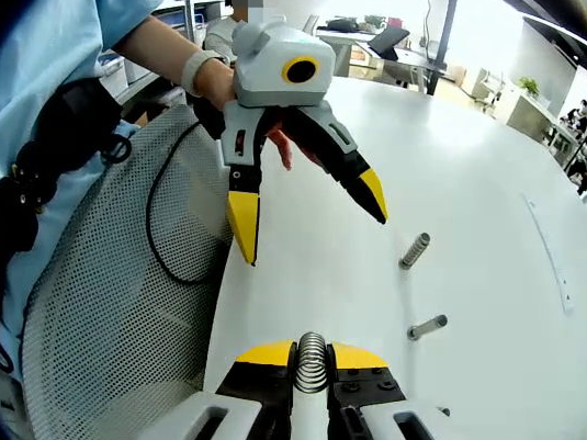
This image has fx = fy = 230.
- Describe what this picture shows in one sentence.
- A gripper at the bottom holds a metal coil over a white table with small metal cylindrical parts on it, while a person holds a second gripper with yellow-tipped jaws nearby.
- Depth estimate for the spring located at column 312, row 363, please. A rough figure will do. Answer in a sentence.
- That's 9 centimetres.
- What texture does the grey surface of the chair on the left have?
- A perforated mesh texture
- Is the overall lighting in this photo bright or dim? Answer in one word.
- Bright
